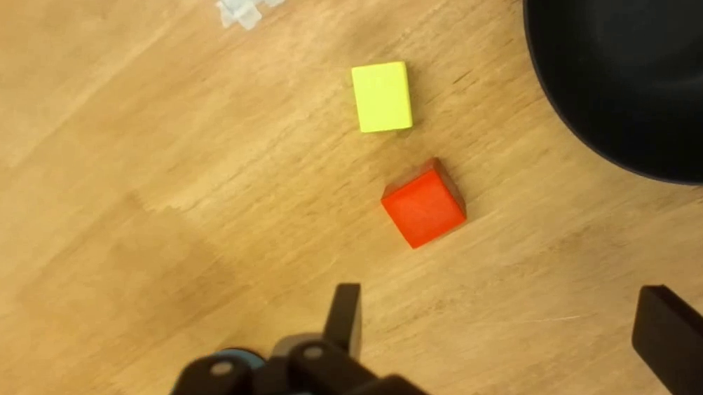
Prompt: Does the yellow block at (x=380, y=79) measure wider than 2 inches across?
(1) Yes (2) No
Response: 2

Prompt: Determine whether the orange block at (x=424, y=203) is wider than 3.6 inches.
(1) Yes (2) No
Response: 2

